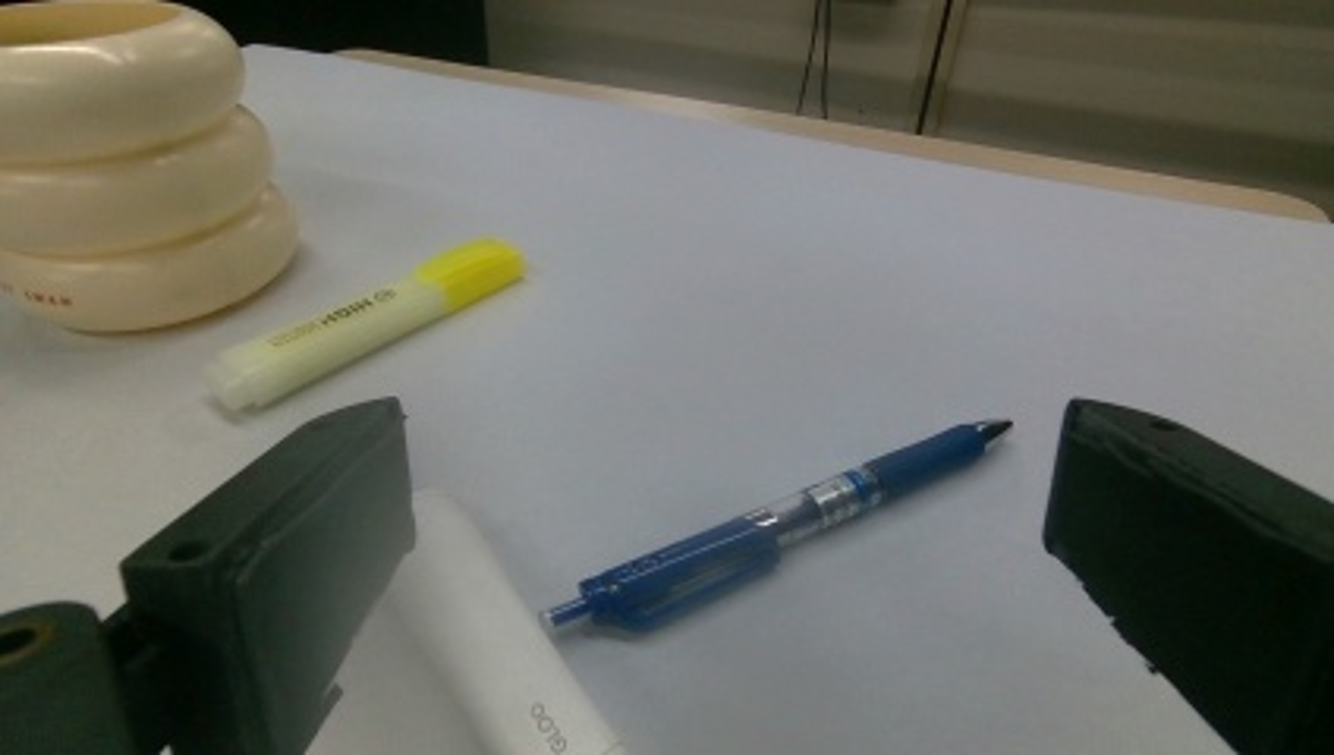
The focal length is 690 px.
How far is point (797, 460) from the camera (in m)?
0.204
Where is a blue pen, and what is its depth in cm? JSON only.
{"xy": [640, 592], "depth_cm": 16.1}
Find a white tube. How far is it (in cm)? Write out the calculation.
Pixel: (526, 703)
Edges: (445, 674), (534, 614)
Size in the image = sqrt((534 - 445)^2 + (674 - 614)^2) = 107 px
True size: about 2.2 cm
Depth = focal length * true size / size in the image = 690 * 2.2 / 107 = 14.2 cm
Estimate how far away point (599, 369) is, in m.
0.239
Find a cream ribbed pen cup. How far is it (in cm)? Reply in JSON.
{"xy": [146, 212], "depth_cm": 23.0}
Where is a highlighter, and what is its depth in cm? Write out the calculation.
Pixel: (291, 357)
Edges: (211, 392), (522, 253)
Size in the image = sqrt((522 - 211)^2 + (392 - 253)^2) = 341 px
True size: about 12.2 cm
Depth = focal length * true size / size in the image = 690 * 12.2 / 341 = 24.7 cm
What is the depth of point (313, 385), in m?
0.232
